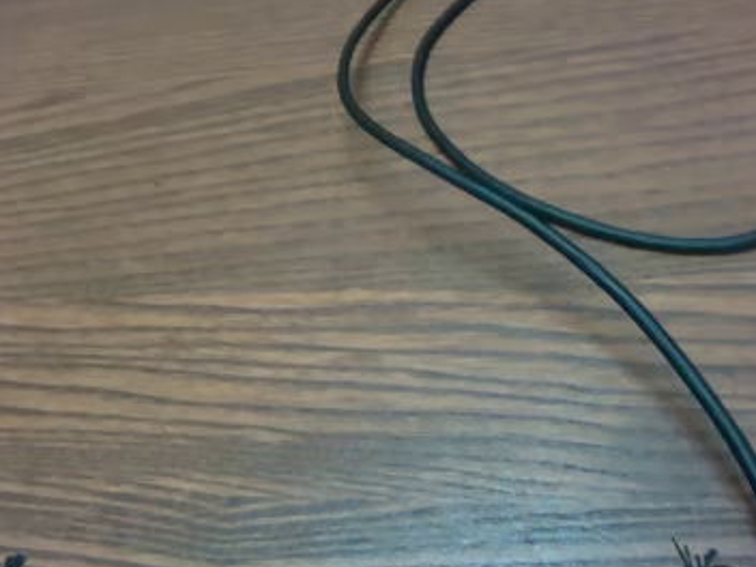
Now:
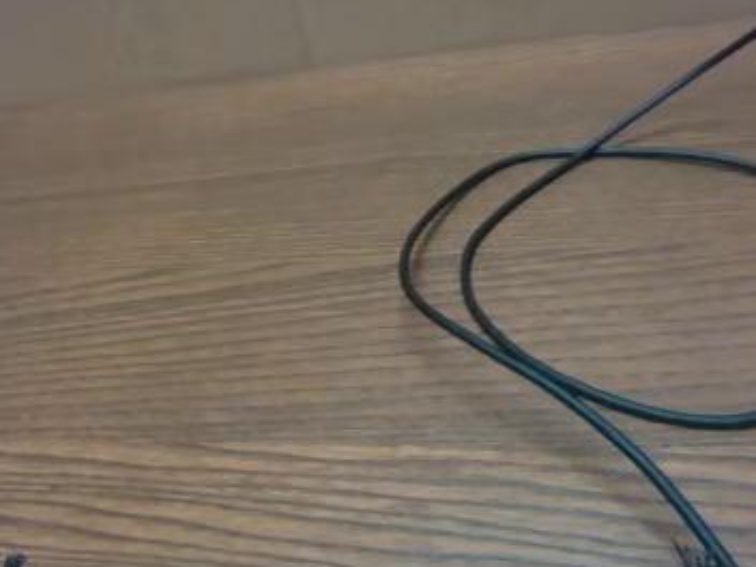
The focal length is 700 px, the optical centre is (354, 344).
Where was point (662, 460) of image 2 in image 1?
[645, 294]
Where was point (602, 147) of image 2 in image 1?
out of view
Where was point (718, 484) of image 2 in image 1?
[706, 317]
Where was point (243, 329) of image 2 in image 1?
[161, 162]
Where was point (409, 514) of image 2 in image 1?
[357, 368]
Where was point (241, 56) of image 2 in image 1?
out of view
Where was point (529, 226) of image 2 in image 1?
[493, 20]
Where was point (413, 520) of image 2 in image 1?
[362, 375]
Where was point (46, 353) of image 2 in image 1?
out of view
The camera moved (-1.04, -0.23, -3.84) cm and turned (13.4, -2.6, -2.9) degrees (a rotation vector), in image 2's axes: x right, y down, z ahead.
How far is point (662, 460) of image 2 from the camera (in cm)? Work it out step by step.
Same point in image 1: (645, 294)
Lens distortion: small
With the camera's turn undone = (645, 294) rotated by (-13.4, 2.6, 2.9) degrees = (685, 476)
Shift in x = 685 - 662 = 23 px
Pixels from centre = 685 - 354 = 331 px
Depth = (focal length * move right - pixels from centre * move ahead) / shift = (700 * (-1.04) - 331 * (-3.84)) / 23 = (-728 - (-1271.04)) / 23 = 543.04 / 23 = 23.6 cm
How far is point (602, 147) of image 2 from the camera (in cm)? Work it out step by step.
Same point in image 1: out of view, so can't triangulate
Depth: about 39.7 cm
